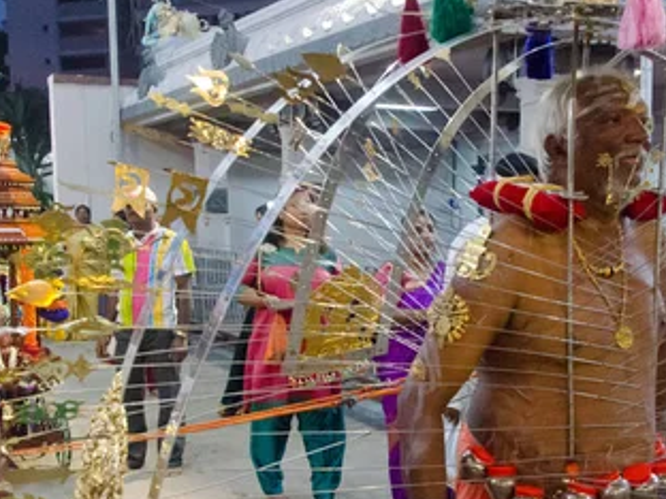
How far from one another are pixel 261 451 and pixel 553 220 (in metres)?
3.01

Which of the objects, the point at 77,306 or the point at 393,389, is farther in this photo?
the point at 393,389

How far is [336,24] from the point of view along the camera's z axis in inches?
252

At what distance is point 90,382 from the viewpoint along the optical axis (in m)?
4.78

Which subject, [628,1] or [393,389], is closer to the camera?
[628,1]

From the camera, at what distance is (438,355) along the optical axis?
1654 mm

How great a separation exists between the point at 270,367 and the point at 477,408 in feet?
8.11

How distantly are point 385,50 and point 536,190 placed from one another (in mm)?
3824

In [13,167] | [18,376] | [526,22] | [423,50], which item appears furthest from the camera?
[13,167]

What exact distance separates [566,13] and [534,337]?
61 centimetres

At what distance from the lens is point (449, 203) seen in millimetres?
2760

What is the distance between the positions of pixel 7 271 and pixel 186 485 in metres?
1.58

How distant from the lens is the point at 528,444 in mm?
1685

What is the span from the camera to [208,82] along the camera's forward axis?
5.06 feet

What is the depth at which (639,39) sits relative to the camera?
1341 mm

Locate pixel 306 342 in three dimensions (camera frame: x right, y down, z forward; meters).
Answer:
(-0.06, 0.22, 2.07)

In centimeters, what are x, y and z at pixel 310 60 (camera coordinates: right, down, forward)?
(-3, -31, 146)

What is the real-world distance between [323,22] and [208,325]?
17.9 ft

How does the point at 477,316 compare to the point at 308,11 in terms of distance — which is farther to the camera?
the point at 308,11

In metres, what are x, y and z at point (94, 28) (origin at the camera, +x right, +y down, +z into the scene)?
(-5.84, -5.44, 22.68)

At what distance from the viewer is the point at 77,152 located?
10.6 m

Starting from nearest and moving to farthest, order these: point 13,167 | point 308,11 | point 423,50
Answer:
point 423,50 → point 13,167 → point 308,11

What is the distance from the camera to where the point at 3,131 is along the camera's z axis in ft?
16.9
